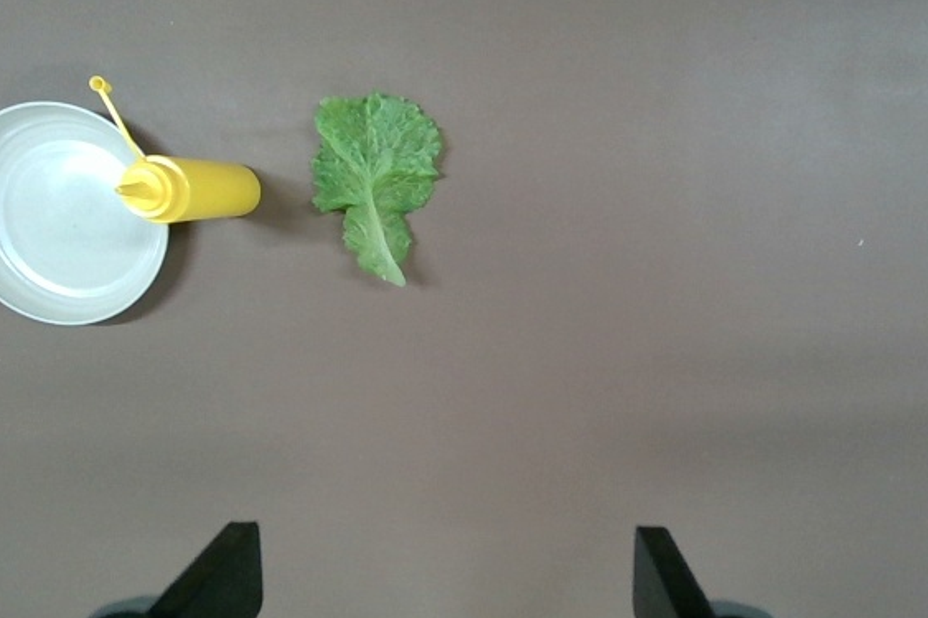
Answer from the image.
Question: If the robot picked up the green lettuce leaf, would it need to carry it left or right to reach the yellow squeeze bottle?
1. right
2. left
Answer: 2

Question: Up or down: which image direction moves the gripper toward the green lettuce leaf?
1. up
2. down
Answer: 1

